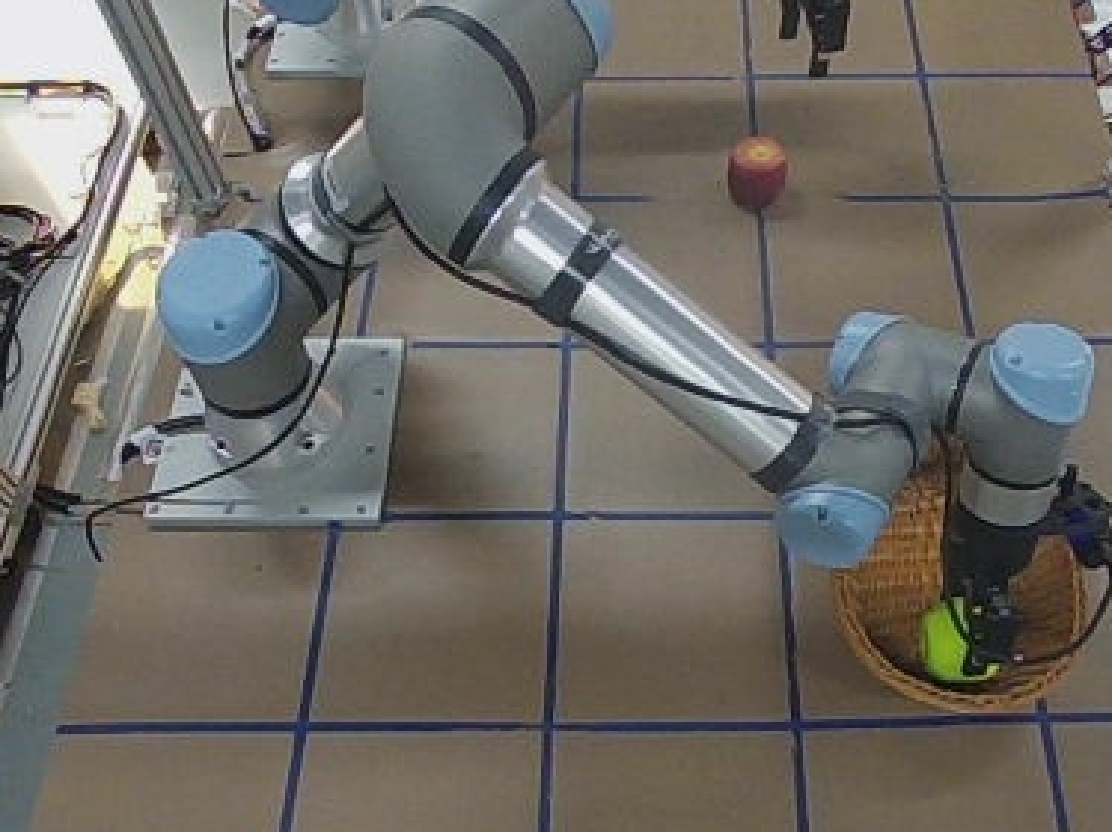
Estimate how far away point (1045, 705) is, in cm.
106.4
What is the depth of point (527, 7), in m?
0.750
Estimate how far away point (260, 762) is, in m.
1.049
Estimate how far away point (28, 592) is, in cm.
206.3
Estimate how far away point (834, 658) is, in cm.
109.6
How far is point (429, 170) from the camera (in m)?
0.717
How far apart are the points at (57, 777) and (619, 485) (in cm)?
62.5
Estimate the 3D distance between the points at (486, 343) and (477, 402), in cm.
8.9
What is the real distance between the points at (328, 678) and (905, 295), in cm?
81.2
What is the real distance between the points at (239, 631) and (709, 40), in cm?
107.6
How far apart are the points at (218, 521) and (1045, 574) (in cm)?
86.6
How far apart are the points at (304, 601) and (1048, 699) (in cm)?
75.6
